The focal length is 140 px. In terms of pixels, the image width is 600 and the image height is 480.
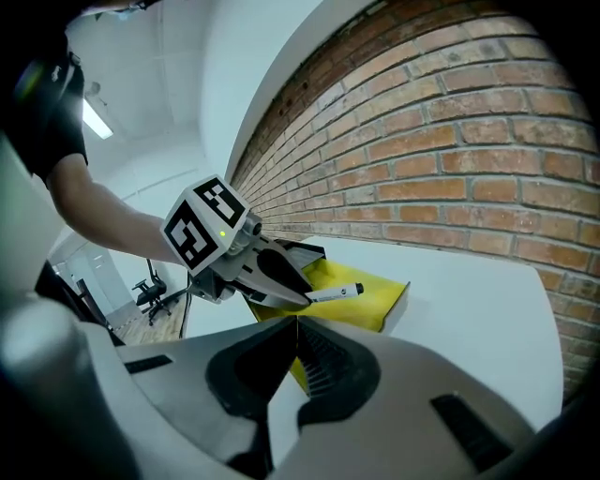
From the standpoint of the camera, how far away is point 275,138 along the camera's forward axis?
64.1cm

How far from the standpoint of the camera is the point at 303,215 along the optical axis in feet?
2.389

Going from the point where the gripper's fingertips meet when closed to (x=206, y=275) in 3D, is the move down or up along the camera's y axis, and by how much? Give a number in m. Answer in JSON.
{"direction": "up", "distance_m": 0.022}

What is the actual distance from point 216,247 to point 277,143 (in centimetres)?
75.2

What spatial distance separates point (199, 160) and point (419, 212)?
10.196ft

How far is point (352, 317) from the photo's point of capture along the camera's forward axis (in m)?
0.208

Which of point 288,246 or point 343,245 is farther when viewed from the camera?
point 343,245

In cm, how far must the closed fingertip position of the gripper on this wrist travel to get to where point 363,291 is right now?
9.5

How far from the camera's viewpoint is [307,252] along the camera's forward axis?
36.0 centimetres

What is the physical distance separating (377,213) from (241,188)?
4.969ft

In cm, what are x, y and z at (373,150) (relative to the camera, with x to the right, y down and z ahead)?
(20.1, -25.9, 32.6)

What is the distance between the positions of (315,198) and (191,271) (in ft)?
1.842

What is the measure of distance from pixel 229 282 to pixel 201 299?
0.371 meters

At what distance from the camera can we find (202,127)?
5.185ft

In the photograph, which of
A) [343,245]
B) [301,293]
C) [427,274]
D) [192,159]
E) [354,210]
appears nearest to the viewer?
[301,293]

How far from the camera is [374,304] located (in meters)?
0.216

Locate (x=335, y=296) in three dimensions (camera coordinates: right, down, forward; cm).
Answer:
(4.2, 6.6, 16.6)

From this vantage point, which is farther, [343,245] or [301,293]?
[343,245]

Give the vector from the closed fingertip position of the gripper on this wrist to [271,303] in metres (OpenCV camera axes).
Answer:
(-0.027, 0.016, 0.049)

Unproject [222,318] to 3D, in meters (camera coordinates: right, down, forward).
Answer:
(-0.187, 0.178, 0.290)

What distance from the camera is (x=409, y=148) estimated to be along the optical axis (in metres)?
0.252

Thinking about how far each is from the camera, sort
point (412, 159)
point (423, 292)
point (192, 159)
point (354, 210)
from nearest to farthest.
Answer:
point (423, 292) < point (412, 159) < point (354, 210) < point (192, 159)

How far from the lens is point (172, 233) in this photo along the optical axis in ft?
0.348

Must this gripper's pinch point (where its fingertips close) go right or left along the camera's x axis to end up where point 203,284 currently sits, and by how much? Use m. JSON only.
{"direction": "left", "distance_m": 0.096}

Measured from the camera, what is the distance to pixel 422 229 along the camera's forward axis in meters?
0.304

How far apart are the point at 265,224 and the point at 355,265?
1035 millimetres

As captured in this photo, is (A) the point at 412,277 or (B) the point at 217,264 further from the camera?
(A) the point at 412,277
